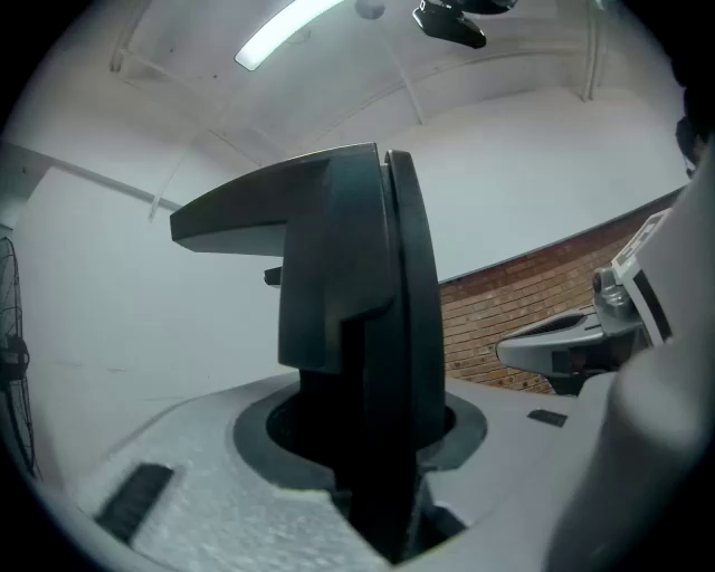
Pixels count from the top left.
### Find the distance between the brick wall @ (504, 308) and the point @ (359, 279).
Around 129.7 cm.

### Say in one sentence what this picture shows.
A fisheye view shows a black gripper-like part rising from a light grey base, in a room with white walls, a brick section and a bright ceiling light.

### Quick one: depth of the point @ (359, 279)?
Around 6.6 cm.

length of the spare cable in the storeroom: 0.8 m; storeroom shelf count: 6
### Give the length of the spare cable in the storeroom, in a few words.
0.8 m

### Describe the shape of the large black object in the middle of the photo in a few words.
Upright, with an arm jutting left

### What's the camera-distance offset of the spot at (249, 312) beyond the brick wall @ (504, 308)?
Around 29.3 cm.

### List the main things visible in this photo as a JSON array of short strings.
["black gripper", "white wall", "brick wall", "ceiling light", "fan", "grey and white robot parts"]

